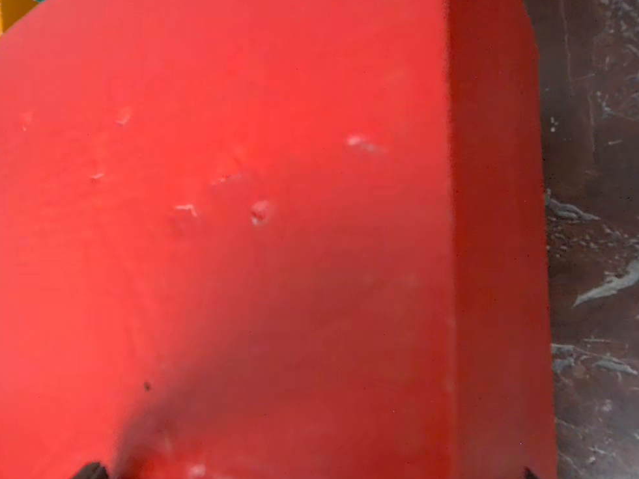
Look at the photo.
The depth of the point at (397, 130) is 6.6 centimetres.
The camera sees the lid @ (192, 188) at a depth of 8.7 centimetres.
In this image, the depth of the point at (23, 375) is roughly 12.0 centimetres.
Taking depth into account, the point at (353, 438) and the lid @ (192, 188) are 5.3 centimetres apart.
